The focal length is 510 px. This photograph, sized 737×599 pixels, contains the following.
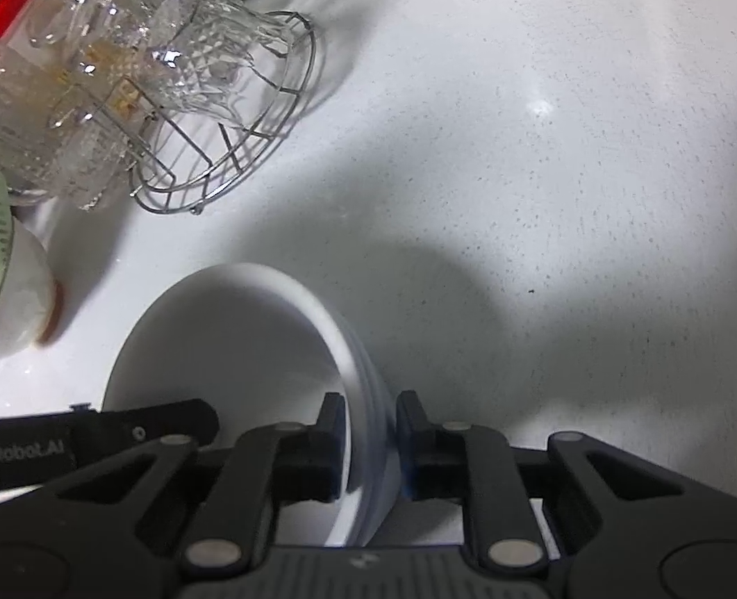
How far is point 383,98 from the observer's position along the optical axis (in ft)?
0.831

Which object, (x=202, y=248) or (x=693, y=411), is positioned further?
(x=202, y=248)

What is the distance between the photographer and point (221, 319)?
0.577 feet

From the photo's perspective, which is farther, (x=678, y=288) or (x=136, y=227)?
(x=136, y=227)

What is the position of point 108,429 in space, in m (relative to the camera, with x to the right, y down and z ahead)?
(-0.075, 0.038, 0.133)

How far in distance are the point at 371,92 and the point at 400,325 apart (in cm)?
13.3

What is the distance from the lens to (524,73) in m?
0.215

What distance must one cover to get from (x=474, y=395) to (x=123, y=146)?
0.322 metres

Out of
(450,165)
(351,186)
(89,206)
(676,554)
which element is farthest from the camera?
(89,206)

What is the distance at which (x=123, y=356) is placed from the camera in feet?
0.553

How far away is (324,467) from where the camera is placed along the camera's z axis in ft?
0.316

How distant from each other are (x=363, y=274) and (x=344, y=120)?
0.093 metres

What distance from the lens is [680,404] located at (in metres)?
0.145

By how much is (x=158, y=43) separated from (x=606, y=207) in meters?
0.217

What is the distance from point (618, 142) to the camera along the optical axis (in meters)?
0.183

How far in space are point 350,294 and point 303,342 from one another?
0.167 feet

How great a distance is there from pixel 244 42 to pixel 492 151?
0.439ft

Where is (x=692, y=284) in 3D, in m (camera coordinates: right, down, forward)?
(0.113, -0.004, 0.153)

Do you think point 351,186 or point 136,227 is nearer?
point 351,186

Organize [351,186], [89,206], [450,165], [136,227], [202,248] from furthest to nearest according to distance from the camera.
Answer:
[89,206] → [136,227] → [202,248] → [351,186] → [450,165]

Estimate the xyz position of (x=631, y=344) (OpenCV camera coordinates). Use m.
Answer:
(0.090, 0.016, 0.159)

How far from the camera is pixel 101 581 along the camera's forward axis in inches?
1.87

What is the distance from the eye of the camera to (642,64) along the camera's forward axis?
0.612 ft
